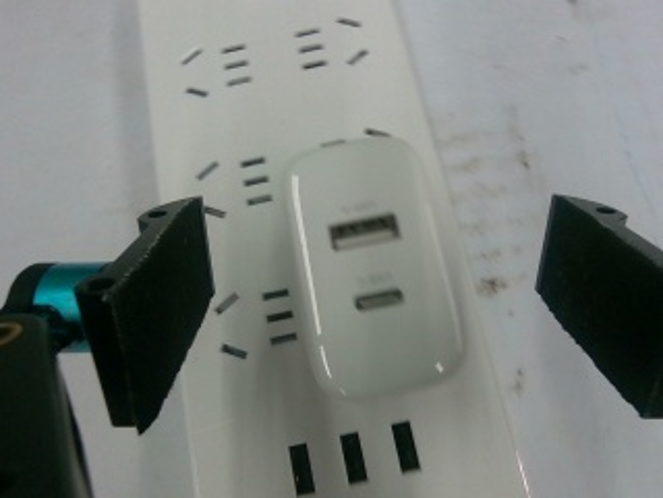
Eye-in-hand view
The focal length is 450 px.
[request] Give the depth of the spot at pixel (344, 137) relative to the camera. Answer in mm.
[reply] 140
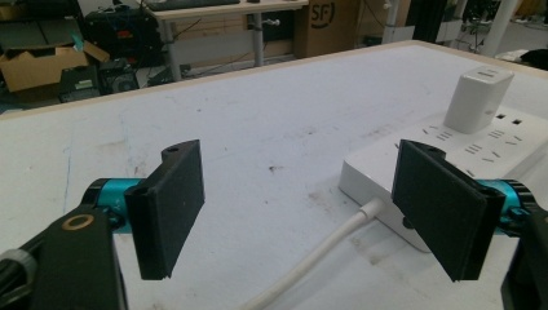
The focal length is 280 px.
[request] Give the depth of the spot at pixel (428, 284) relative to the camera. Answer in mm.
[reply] 170
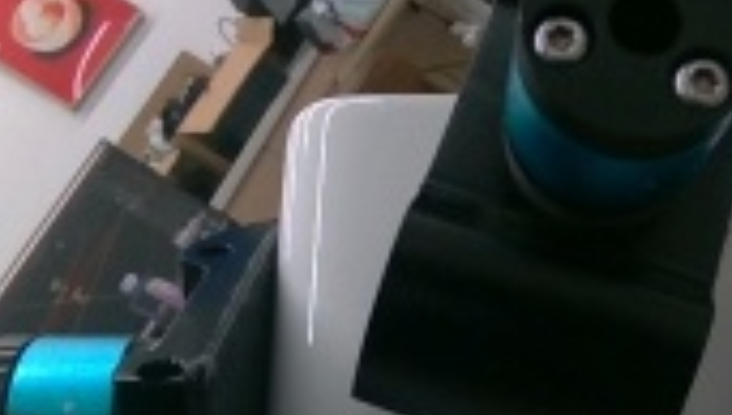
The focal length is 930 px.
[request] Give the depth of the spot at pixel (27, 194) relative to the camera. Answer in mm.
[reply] 3103
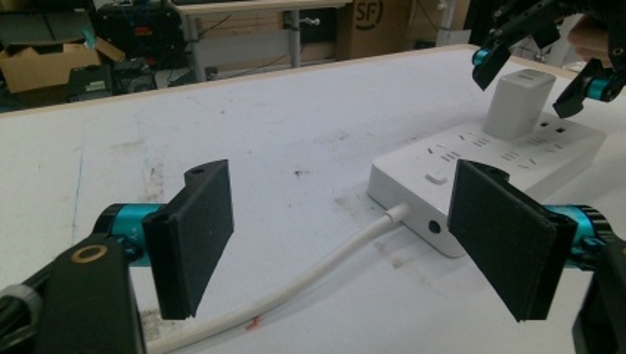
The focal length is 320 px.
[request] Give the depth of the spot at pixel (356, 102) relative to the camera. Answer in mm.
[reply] 413
